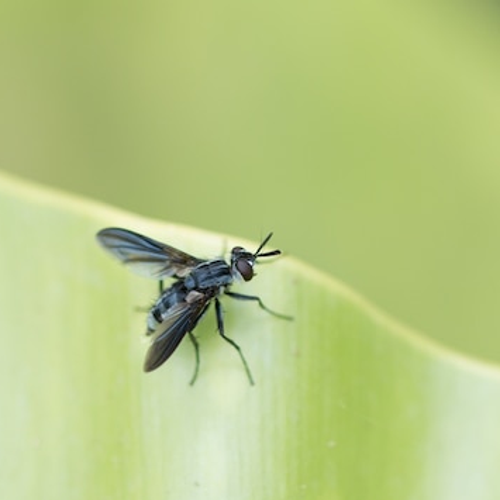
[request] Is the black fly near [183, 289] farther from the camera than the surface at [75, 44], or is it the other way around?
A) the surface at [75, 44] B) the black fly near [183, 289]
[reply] A
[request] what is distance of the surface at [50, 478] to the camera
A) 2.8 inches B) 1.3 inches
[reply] A
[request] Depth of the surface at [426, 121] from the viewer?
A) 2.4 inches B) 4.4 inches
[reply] B
